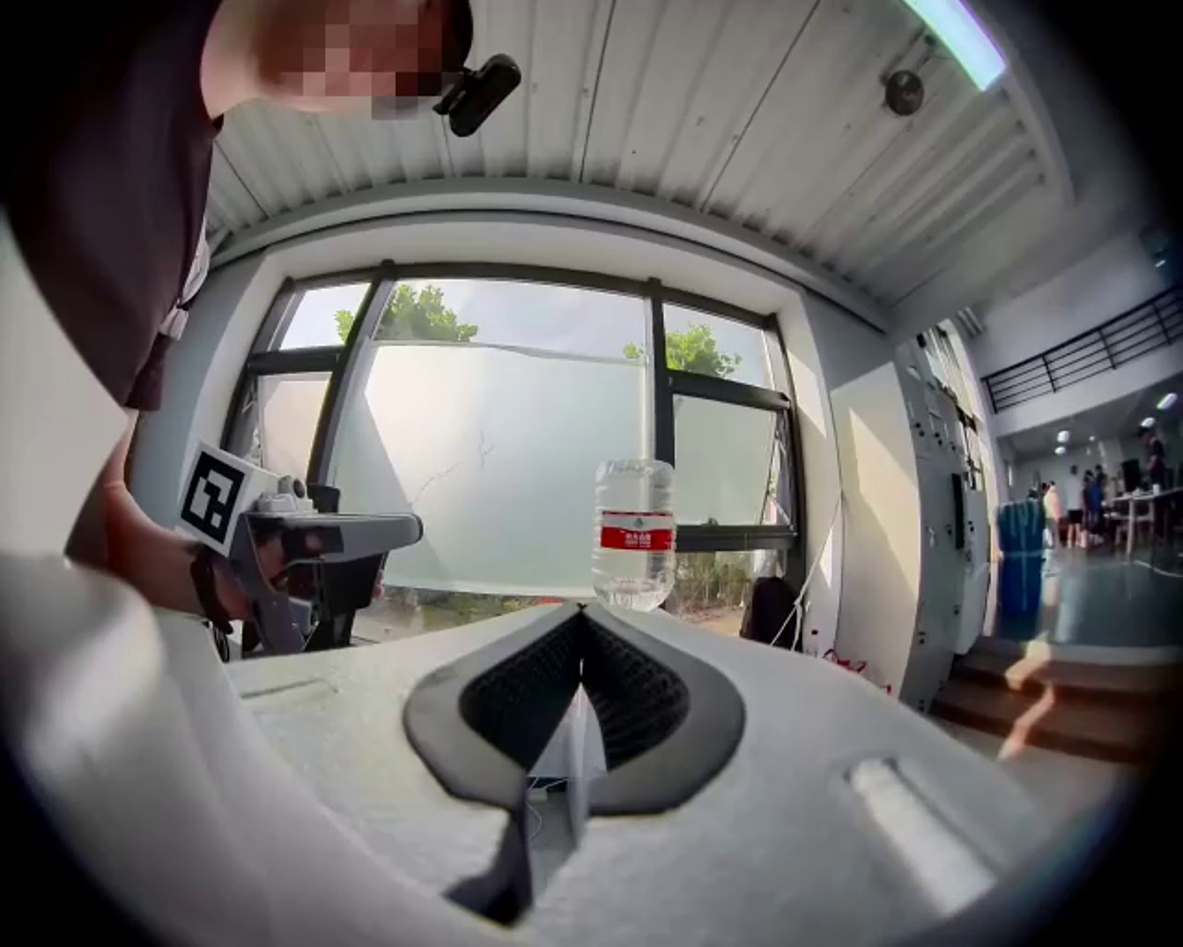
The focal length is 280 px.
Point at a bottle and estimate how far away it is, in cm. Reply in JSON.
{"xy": [634, 491], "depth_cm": 73.1}
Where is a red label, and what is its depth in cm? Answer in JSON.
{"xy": [642, 541], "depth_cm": 70.6}
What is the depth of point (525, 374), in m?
1.374
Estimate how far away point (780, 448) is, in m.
1.526
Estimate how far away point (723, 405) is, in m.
1.488
